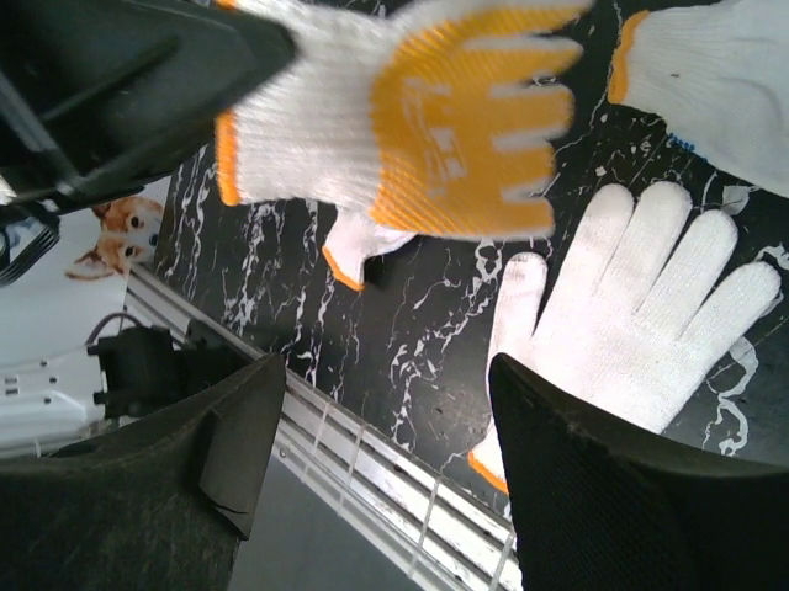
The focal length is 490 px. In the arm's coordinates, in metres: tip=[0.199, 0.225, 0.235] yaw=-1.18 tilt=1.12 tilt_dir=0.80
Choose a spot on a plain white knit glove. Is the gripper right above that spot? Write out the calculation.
Plain white knit glove: at (629, 335)
Spot straight below the gripper: (603, 359)
Error right in the image ≈ 0.016 m
Error up in the image ≈ 0.015 m
Image right, in the arm's axes = (cos(yaw), sin(yaw)) = (cos(-1.18), sin(-1.18)) = (0.381, -0.925)
Image up, in the arm's axes = (-sin(yaw), cos(yaw)) = (0.925, 0.381)
Move = error right · image right + error up · image up = 0.016 · (0.381, -0.925) + 0.015 · (0.925, 0.381) = (0.020, -0.009) m
New position = tip + move = (0.199, 0.225) + (0.020, -0.009) = (0.219, 0.216) m
Distance to move = √(0.020² + (-0.009)²) = 0.022 m
Lined up (within 0.02 m)? 0.022 ≥ 0.02, so no
